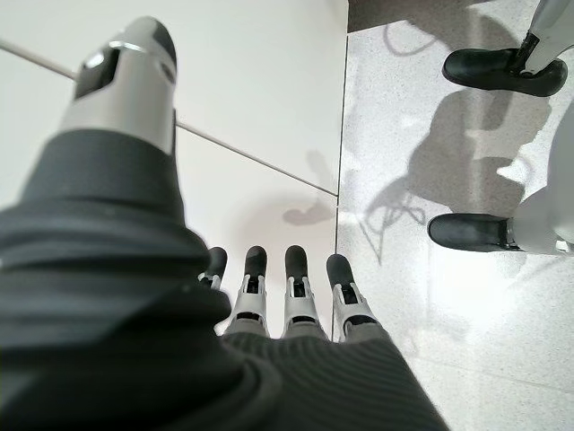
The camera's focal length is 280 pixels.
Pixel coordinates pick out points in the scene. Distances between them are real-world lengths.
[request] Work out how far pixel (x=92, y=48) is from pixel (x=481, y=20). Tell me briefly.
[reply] 0.70 meters or so.
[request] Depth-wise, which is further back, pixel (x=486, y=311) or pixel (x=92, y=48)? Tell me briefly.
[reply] The farther one is pixel (x=486, y=311).
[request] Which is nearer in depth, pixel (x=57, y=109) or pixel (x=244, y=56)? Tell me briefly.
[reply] Looks like pixel (x=57, y=109).
